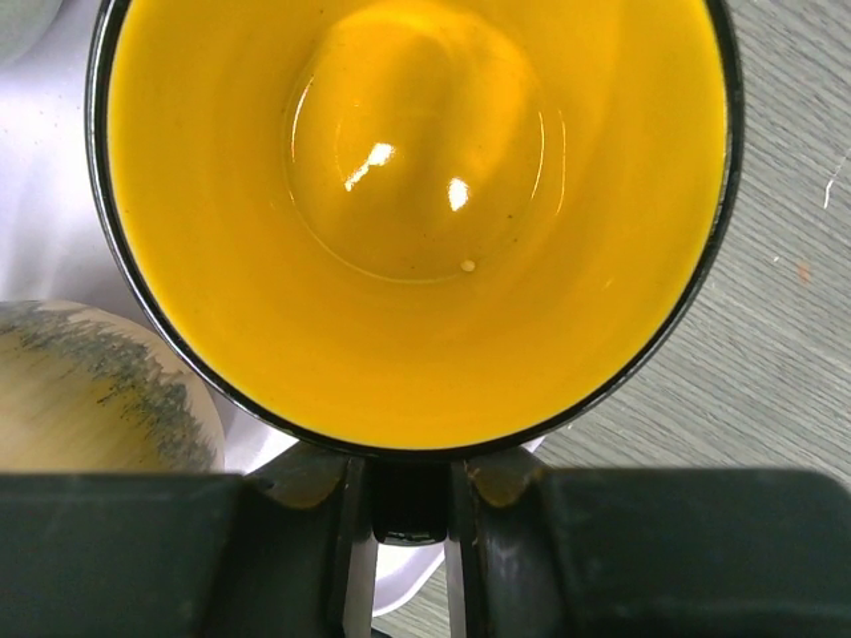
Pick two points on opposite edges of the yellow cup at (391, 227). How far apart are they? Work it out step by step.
True size ≈ 8.7 cm
Opposite edges: (105, 227), (724, 227)
Size in pixels = 724 - 105 = 619 px
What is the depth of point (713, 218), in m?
0.072
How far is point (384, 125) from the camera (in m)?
0.142
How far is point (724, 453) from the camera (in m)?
0.186
